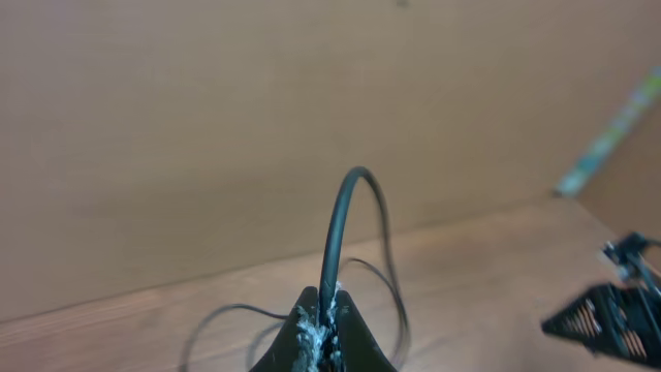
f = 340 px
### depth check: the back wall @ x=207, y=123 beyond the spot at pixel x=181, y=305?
No

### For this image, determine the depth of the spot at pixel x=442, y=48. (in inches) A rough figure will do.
20 in

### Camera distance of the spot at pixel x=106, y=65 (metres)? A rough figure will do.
0.39 m

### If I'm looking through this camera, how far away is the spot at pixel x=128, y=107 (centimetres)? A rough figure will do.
43 cm

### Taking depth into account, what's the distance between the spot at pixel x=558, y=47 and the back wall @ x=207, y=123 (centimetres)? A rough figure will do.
62 cm

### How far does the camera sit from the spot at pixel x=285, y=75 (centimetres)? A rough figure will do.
46 cm

